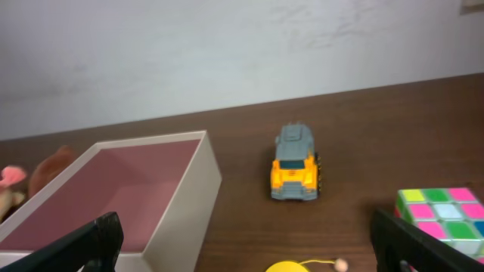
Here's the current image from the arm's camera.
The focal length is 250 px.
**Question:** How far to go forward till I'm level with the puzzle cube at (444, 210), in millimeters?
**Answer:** Something like 92 millimeters.

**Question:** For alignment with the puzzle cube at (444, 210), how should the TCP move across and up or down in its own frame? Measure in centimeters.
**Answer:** The gripper should go 17.5 centimeters right and 7.4 centimeters down.

